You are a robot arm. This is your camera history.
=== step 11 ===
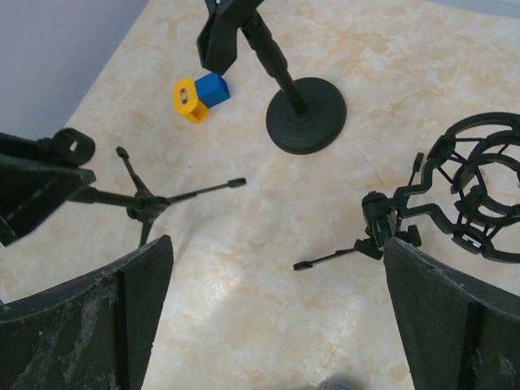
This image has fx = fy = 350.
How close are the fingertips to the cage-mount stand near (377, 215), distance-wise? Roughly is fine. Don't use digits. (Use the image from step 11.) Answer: eighty-nine millimetres
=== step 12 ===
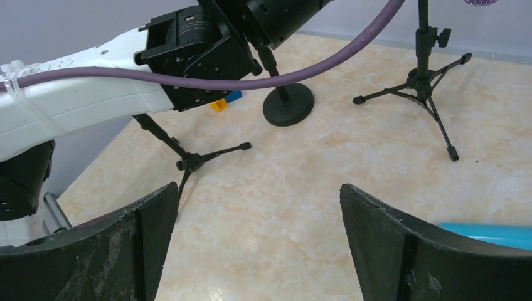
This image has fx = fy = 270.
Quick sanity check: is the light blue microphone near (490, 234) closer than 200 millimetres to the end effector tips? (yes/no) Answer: no
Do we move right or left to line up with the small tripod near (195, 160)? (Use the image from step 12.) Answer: left
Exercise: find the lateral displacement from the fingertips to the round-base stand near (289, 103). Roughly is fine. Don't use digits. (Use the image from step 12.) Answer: fifty-three millimetres right
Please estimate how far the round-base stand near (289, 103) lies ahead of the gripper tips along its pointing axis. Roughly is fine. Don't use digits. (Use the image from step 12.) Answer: three hundred fifty-four millimetres
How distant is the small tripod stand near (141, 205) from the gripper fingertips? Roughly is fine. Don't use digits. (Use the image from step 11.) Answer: three hundred twenty-nine millimetres
